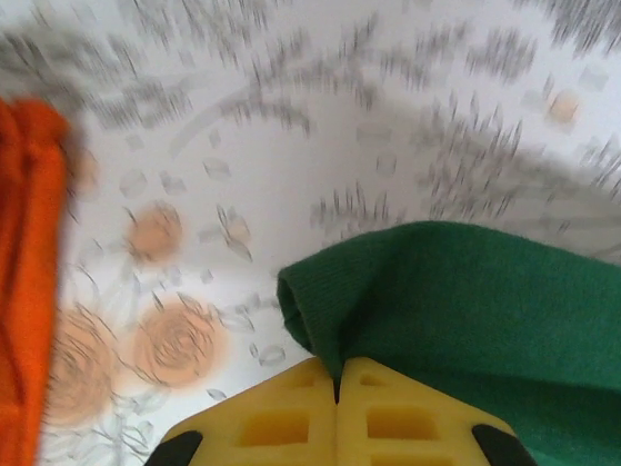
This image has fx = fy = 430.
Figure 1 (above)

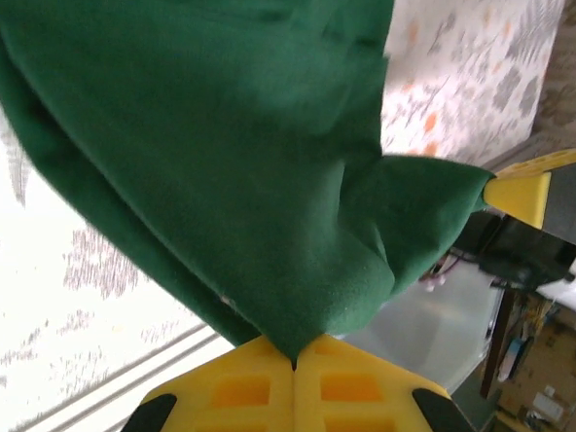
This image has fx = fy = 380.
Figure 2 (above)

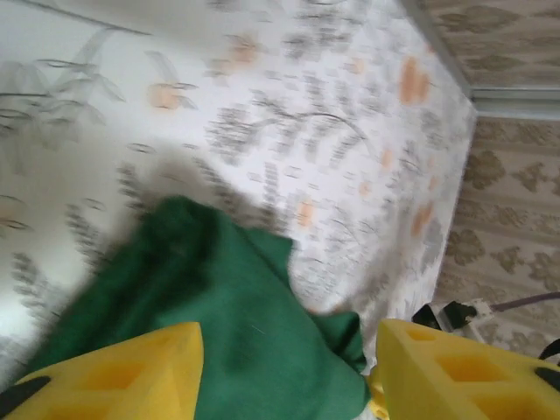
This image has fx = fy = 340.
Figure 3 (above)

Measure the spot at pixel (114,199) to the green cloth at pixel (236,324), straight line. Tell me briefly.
About 5.9 centimetres.
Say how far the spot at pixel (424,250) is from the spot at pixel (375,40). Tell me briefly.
About 32.6 centimetres apart.
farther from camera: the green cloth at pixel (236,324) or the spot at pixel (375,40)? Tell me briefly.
the spot at pixel (375,40)
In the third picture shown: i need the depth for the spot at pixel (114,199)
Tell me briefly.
I'd estimate 10.7 centimetres.
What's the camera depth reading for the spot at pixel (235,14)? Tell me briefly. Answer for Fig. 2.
Estimated at 21.6 centimetres.
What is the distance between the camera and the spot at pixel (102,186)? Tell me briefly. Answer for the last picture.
10.3 centimetres or so.
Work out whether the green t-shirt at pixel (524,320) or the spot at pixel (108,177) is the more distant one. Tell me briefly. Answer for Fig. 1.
The spot at pixel (108,177) is farther.
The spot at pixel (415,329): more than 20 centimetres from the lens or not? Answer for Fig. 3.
No.
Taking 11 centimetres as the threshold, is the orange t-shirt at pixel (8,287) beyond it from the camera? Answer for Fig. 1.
Yes.
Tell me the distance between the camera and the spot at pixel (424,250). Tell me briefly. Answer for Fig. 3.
Somewhere near 46.7 centimetres.
